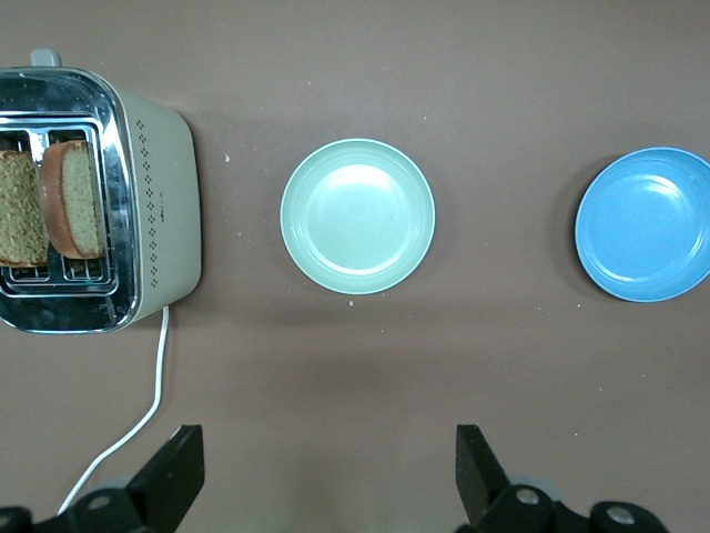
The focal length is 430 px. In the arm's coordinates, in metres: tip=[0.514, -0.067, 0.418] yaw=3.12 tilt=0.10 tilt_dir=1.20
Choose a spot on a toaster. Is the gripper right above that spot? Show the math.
Toaster: pixel (52, 102)
Where the gripper would land: (362, 260)
Error right in the picture ≈ -0.270 m
Error up in the picture ≈ 0.174 m
Picture right, in the arm's axes = (cos(yaw), sin(yaw)) = (cos(3.12), sin(3.12)) = (-1.000, 0.022)
Picture up, in the arm's axes = (-sin(yaw), cos(yaw)) = (-0.022, -1.000)
Move = error right * picture right + error up * picture up = -0.270 * (-1.000, 0.022) + 0.174 * (-0.022, -1.000) = (0.266, -0.180) m
New position = tip + move = (0.514, -0.067) + (0.266, -0.180) = (0.780, -0.247) m
Distance to move = sqrt(0.266^2 + (-0.180)^2) = 0.321 m
Lined up (within 0.02 m)? 0.321 >= 0.02, so no
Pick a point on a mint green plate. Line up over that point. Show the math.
Mint green plate: pixel (358, 202)
Where the gripper would land: (362, 260)
Error right in the picture ≈ -0.003 m
Error up in the picture ≈ 0.076 m
Picture right, in the arm's axes = (cos(yaw), sin(yaw)) = (cos(3.12), sin(3.12)) = (-1.000, 0.022)
Picture up, in the arm's axes = (-sin(yaw), cos(yaw)) = (-0.022, -1.000)
Move = error right * picture right + error up * picture up = -0.003 * (-1.000, 0.022) + 0.076 * (-0.022, -1.000) = (0.001, -0.076) m
New position = tip + move = (0.514, -0.067) + (0.001, -0.076) = (0.515, -0.143) m
Distance to move = sqrt(0.001^2 + (-0.076)^2) = 0.076 m
Lined up before the move (within 0.02 m)? 0.076 >= 0.02, so no
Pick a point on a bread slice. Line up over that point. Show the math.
Bread slice: pixel (70, 197)
Where the gripper would land: (362, 260)
Error right in the picture ≈ -0.241 m
Error up in the picture ≈ 0.091 m
Picture right, in the arm's axes = (cos(yaw), sin(yaw)) = (cos(3.12), sin(3.12)) = (-1.000, 0.022)
Picture up, in the arm's axes = (-sin(yaw), cos(yaw)) = (-0.022, -1.000)
Move = error right * picture right + error up * picture up = -0.241 * (-1.000, 0.022) + 0.091 * (-0.022, -1.000) = (0.239, -0.096) m
New position = tip + move = (0.514, -0.067) + (0.239, -0.096) = (0.753, -0.163) m
Distance to move = sqrt(0.239^2 + (-0.096)^2) = 0.258 m
Lined up before the move (within 0.02 m)? 0.258 >= 0.02, so no
